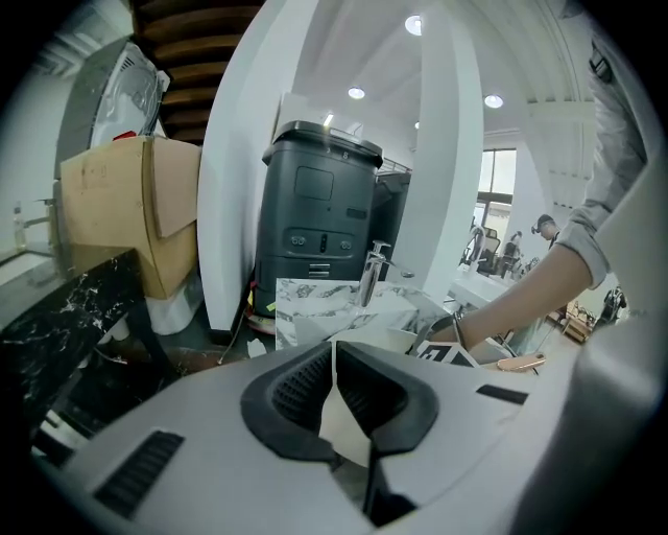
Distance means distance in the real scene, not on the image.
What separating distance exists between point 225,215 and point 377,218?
0.944 meters

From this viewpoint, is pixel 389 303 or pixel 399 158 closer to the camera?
pixel 389 303

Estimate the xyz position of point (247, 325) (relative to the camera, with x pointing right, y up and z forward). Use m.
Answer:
(-0.492, -0.348, 0.802)

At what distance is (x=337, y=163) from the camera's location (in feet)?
2.102

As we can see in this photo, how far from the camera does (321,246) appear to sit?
74.6cm

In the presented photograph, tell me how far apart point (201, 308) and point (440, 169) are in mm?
1534

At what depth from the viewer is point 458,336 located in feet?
0.584

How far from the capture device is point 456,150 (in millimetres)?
441

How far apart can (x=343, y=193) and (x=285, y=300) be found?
580 mm

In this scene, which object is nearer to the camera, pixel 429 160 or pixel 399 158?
pixel 429 160

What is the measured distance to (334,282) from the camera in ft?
1.438

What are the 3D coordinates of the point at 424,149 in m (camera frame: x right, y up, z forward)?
(0.428, 0.547, 0.596)

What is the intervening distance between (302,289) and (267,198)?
1.611ft

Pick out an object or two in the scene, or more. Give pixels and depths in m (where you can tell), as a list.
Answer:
- brown cardboard box (126, 209)
- chrome tap (374, 271): 0.389 m
- dark grey bin (318, 209): 0.684 m

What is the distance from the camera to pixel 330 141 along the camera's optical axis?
1.878ft

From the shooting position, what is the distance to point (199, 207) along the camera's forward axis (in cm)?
45.5

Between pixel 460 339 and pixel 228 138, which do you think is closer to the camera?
pixel 460 339

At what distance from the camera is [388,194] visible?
39.42 inches
